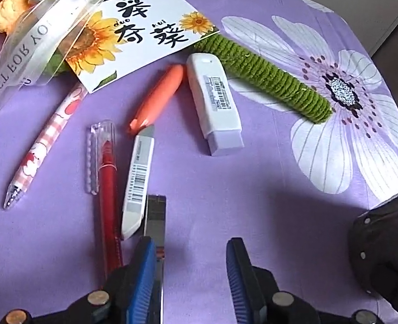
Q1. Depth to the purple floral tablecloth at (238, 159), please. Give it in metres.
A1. 0.176 metres

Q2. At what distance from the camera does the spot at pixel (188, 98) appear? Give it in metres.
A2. 0.189 metres

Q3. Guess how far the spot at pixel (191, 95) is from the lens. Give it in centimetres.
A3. 19.1 centimetres

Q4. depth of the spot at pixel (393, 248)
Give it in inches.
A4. 5.0 inches

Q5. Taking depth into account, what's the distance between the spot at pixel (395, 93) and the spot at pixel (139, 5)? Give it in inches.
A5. 31.5 inches

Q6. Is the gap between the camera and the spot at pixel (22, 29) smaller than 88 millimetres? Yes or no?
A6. no

